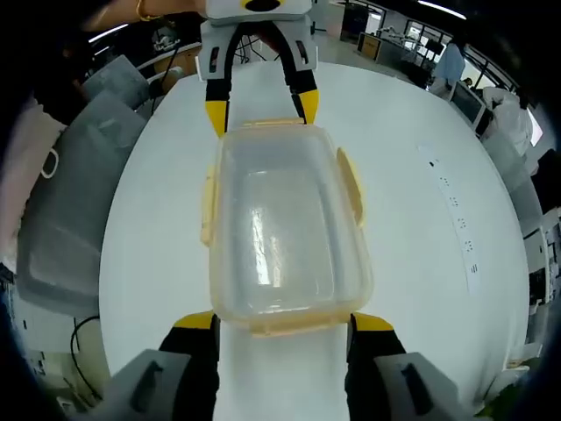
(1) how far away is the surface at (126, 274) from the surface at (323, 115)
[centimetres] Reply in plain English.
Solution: Close to 40.1 cm.
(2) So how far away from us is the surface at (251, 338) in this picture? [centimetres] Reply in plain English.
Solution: 15.6 cm.
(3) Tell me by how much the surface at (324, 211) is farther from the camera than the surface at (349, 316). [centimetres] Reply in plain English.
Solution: The surface at (324, 211) is farther by 11.0 cm.
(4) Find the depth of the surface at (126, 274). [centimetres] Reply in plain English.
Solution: Looks like 17.3 cm.
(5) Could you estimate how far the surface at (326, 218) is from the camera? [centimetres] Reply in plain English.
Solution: Depth: 20.5 cm.
